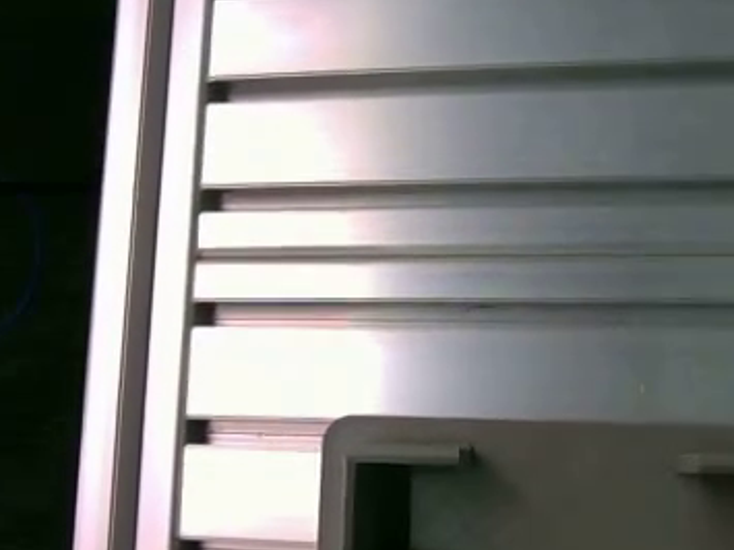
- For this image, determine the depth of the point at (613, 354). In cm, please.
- In camera coordinates, the point at (613, 354) has a depth of 25cm.
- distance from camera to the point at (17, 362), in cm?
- Seen from the camera, the point at (17, 362) lies at a depth of 117cm.
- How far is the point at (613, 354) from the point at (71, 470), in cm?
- As the crow flies, the point at (613, 354) to the point at (71, 470) is 103cm.
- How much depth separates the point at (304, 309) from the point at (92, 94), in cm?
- The camera's distance to the point at (92, 94) is greater than its distance to the point at (304, 309) by 96cm.
